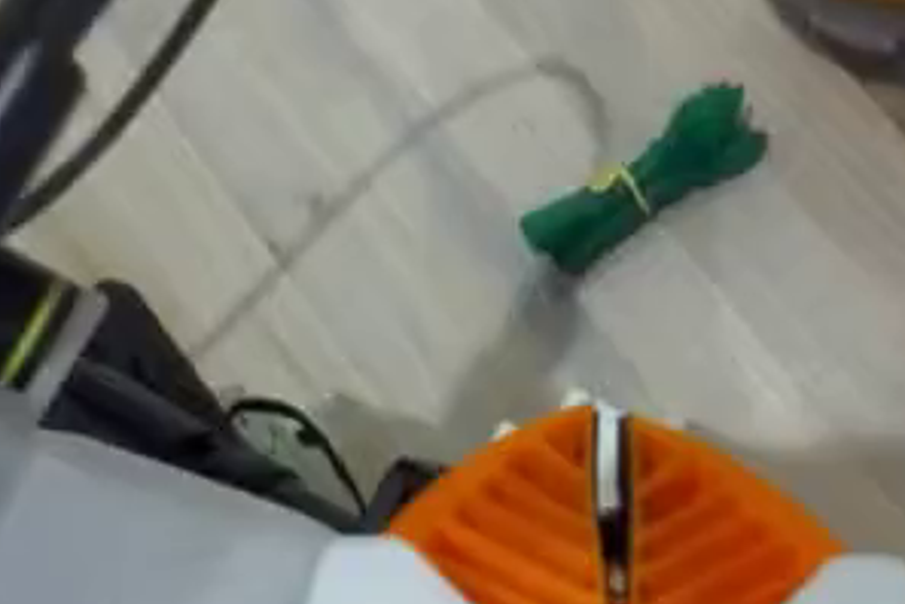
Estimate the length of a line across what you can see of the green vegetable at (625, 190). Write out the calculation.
Real size ~ 9.7 cm
Opposite edges: (533, 248), (747, 115)
Size in pixels = sqrt((747 - 533)**2 + (248 - 115)**2) = 252 px
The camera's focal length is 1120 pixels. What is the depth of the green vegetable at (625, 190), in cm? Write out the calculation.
Depth = focal length * real size / size in pixels = 1120 * 9.7 / 252 = 43.1 cm
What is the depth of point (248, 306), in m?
0.479
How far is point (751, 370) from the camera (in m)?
0.434
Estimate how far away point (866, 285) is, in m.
0.427
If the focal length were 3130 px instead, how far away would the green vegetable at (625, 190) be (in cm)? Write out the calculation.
Depth = focal length * real size / size in pixels = 3130 * 9.7 / 252 = 120.5 cm
